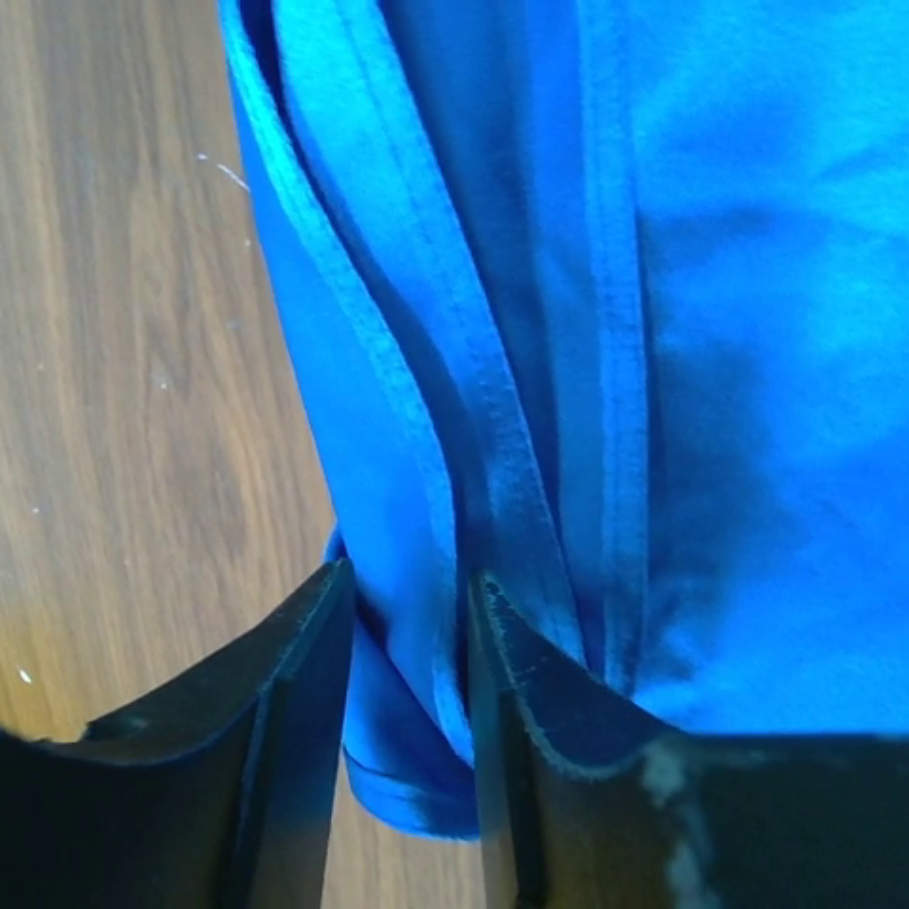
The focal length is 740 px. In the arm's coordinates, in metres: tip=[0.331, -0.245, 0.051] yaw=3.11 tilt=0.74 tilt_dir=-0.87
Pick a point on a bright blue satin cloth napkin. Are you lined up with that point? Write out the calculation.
Bright blue satin cloth napkin: pixel (658, 288)
Spot straight below the gripper: (408, 582)
Offset right in the picture ≈ 0.037 m
Offset up in the picture ≈ 0.057 m
Picture right, in the arm's axes = (cos(yaw), sin(yaw)) = (cos(3.11), sin(3.11)) = (-1.000, 0.032)
Picture up, in the arm's axes = (-sin(yaw), cos(yaw)) = (-0.032, -1.000)
Move = offset right × picture right + offset up × picture up = 0.037 × (-1.000, 0.032) + 0.057 × (-0.032, -1.000) = (-0.039, -0.056) m
New position = tip + move = (0.331, -0.245) + (-0.039, -0.056) = (0.292, -0.301) m
Distance to move = √((-0.039)² + (-0.056)²) = 0.068 m
Lined up (within 0.02 m)? 0.068 ≥ 0.02, so no
